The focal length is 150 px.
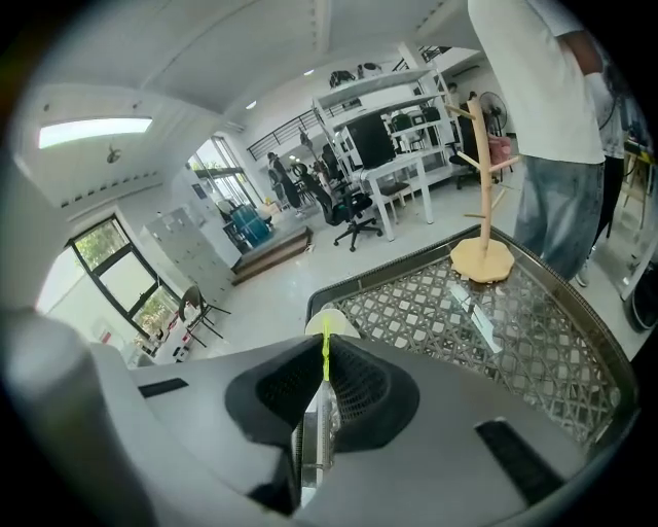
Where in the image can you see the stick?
(326, 351)

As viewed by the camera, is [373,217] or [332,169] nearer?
[373,217]

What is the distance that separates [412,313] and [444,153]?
10.531 ft

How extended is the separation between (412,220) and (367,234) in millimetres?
570

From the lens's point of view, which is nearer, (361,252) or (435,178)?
(361,252)

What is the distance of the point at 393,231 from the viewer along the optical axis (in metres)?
1.71

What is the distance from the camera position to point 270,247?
272.7 cm

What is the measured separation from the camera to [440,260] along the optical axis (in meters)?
0.34

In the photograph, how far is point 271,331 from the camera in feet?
4.41

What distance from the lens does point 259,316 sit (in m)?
1.60

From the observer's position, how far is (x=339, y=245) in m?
1.99

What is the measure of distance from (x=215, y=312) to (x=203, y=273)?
2.221 feet

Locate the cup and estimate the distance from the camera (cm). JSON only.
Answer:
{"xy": [346, 324], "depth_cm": 26.7}

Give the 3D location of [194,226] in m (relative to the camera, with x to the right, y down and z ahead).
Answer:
(-2.386, -0.581, 2.189)

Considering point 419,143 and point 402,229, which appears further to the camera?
point 419,143

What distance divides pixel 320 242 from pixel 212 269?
1.95 metres

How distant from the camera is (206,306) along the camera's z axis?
156.9 cm

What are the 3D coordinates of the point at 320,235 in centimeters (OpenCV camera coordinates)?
(-16.4, -41.2, 254.5)

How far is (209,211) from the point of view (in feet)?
10.02
